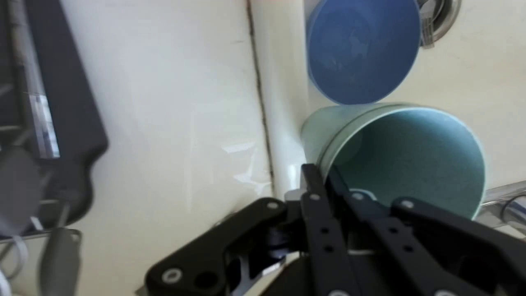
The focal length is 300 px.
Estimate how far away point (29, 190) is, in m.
0.17
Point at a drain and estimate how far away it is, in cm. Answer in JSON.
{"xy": [442, 21], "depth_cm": 49.9}
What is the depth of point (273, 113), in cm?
28.4
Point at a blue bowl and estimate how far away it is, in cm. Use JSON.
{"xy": [362, 31], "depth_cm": 46.3}
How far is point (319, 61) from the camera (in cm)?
46.3
